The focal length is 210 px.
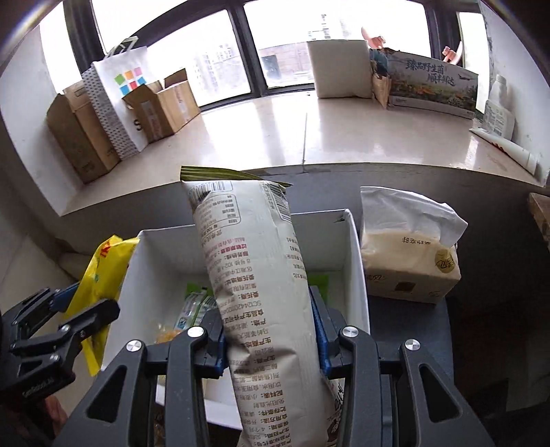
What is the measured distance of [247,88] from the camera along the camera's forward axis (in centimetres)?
66.2

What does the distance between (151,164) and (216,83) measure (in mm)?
485

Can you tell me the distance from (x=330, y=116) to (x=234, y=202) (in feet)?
1.280

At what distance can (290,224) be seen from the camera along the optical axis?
4.24 inches

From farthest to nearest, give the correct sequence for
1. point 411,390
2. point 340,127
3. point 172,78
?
point 172,78 > point 340,127 > point 411,390

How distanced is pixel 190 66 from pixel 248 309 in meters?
0.928

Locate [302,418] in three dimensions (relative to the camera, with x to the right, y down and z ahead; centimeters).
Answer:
(1.3, 7.4, 6.3)

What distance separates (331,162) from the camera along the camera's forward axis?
26.1 cm

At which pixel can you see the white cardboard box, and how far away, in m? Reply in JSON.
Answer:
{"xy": [358, 275], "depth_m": 0.175}

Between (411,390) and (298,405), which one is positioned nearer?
(411,390)

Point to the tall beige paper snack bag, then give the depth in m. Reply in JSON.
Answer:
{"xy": [261, 292], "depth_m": 0.081}

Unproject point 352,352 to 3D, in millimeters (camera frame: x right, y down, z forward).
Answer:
(31, 44, 69)

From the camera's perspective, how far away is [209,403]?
0.202 meters

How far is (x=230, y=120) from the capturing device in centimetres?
50.4

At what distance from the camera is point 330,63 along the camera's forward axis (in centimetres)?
39.7

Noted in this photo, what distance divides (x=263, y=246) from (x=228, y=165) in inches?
10.35

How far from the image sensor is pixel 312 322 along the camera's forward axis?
0.278ft

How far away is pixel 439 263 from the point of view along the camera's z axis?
7.19 inches

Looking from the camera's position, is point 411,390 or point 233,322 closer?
point 411,390
